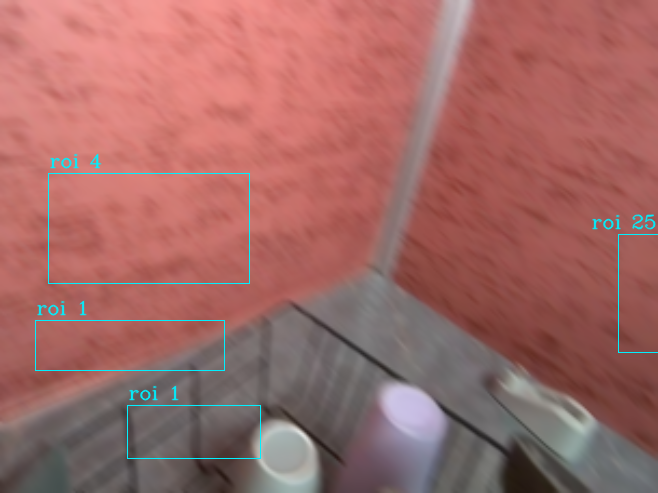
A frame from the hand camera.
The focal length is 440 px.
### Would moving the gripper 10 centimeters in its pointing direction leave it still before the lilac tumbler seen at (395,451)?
yes

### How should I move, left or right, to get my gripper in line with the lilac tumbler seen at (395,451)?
right

